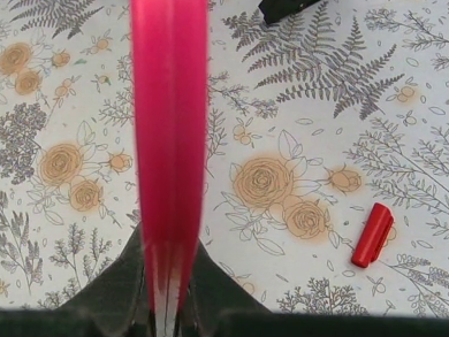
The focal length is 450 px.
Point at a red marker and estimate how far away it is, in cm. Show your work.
Pixel: (380, 221)
Opposite edges: (360, 267), (386, 207)
Span in the image = √((386 − 360)² + (267 − 207)²) = 65 px
True span ≈ 4.3 cm
Distance from the camera = focal length × true span ÷ span in the image = 450 × 4.3 ÷ 65 = 29.8 cm
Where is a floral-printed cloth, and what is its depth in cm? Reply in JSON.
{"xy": [393, 94], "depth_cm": 32.9}
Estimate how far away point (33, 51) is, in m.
0.454
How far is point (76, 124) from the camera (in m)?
0.399
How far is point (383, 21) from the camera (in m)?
0.357
